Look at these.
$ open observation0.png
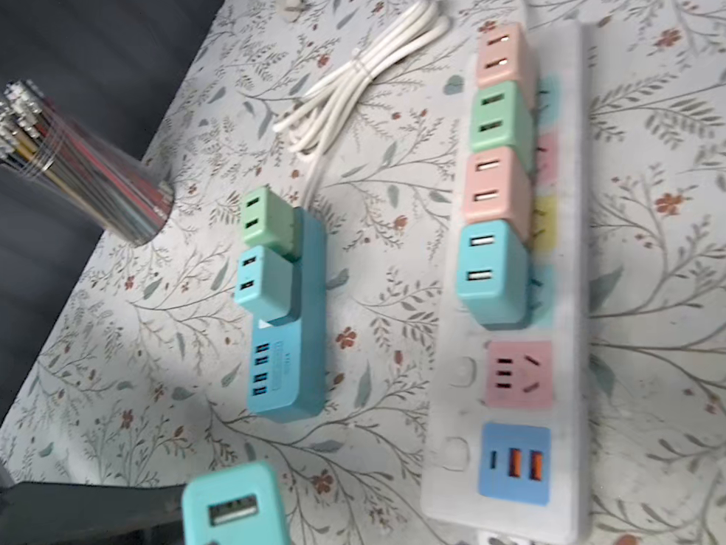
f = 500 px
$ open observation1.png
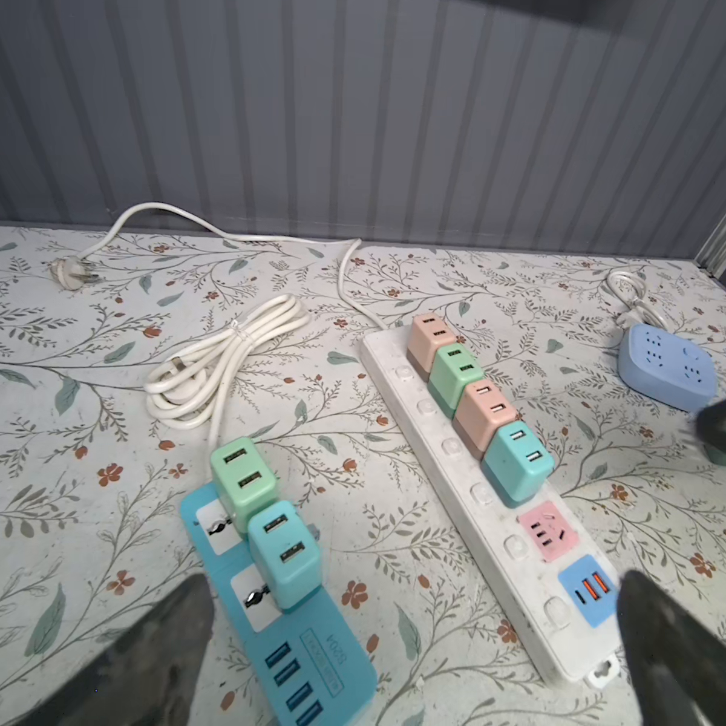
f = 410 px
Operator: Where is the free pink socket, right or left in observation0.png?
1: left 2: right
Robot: 2
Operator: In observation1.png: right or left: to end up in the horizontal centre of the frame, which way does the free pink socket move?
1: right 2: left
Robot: 2
